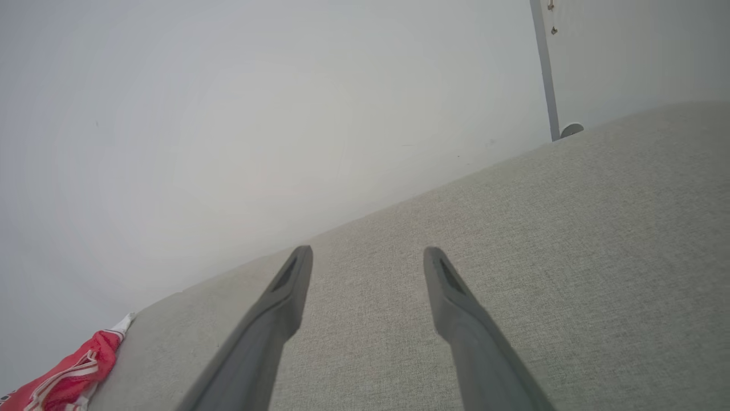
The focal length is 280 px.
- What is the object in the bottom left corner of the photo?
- A crumpled piece of fabric
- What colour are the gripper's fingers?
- Grey
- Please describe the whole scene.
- Two gripper fingers point in from the bottom of the view, in front of a large, sloping surface covered in grey fabric that looks like part of a sofa or seat. A plain pale wall is behind it, with a grey vertical strip toward the right. Some crumpled red and white cloth lies at the lower left.
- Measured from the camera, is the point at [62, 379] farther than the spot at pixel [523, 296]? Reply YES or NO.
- YES
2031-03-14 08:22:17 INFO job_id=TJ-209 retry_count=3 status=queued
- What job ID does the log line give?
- The job ID is TJ-209.
